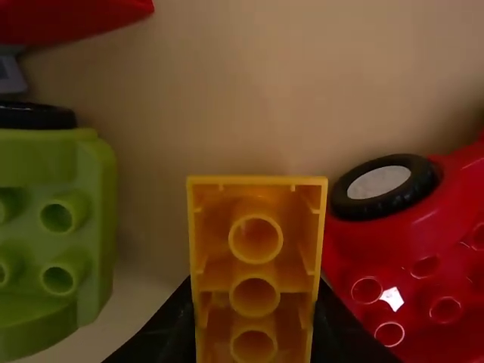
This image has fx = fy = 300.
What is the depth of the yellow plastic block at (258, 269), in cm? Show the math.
True size ≈ 3.1 cm
Edge pixels: (190, 269), (320, 269)
Size in the image = 320 - 190 = 130 px
Depth = focal length · true size / size in the image = 300 · 3.1 / 130 = 7.2 cm
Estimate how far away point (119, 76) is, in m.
0.083
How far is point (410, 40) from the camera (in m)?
0.083
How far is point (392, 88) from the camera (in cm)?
8.6
